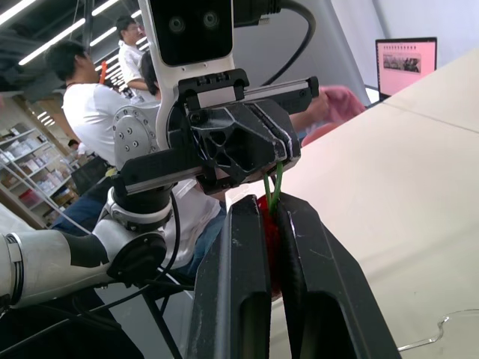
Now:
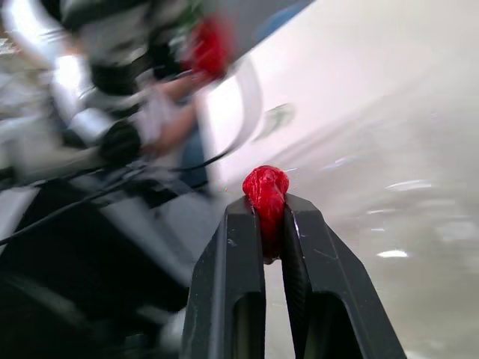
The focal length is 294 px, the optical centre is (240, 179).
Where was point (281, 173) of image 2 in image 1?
moved
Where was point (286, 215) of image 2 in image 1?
on the gripper
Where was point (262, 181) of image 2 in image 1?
moved
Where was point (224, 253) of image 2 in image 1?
on the gripper
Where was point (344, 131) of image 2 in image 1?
[405, 272]
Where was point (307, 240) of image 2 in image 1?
on the gripper
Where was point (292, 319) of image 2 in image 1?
on the gripper
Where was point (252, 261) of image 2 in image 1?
on the gripper
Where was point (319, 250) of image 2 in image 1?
on the gripper
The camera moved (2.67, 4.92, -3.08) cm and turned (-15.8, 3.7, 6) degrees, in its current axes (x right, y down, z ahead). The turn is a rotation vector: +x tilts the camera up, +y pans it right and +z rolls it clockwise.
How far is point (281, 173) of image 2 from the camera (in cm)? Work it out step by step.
Same point in image 1: it moved, so can't triangulate
Depth ≈ 9.3 cm
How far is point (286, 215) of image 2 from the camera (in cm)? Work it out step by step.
Same point in image 1: it moves with the camera, so can't triangulate
Depth ≈ 8.1 cm
